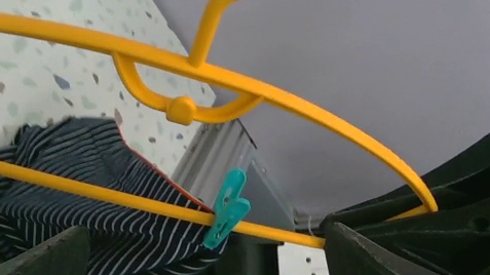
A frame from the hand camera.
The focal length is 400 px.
If a tool sweeps the blue clip at [230, 209] leftward in the camera image, does the blue clip at [230, 209] get closer to the dark navy striped underwear at [144, 253]? Format: JSON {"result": "yes"}
Would the test x > width / 2 evaluate to true for the dark navy striped underwear at [144, 253]? Format: JSON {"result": "no"}
